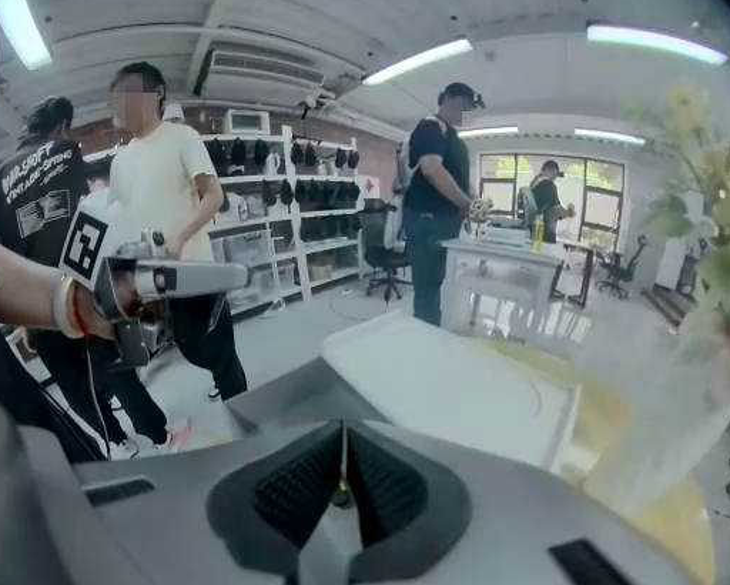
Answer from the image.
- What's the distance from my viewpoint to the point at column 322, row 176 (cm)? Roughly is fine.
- Estimated at 254 centimeters.
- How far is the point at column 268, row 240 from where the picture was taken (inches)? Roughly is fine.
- Close to 83 inches.
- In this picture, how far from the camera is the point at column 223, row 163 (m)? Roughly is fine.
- The camera is 1.68 meters from the point at column 223, row 163.
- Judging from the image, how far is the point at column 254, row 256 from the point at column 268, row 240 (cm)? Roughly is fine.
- It's about 22 centimeters.
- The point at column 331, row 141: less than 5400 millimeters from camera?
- Yes.
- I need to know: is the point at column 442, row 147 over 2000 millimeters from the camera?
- No.
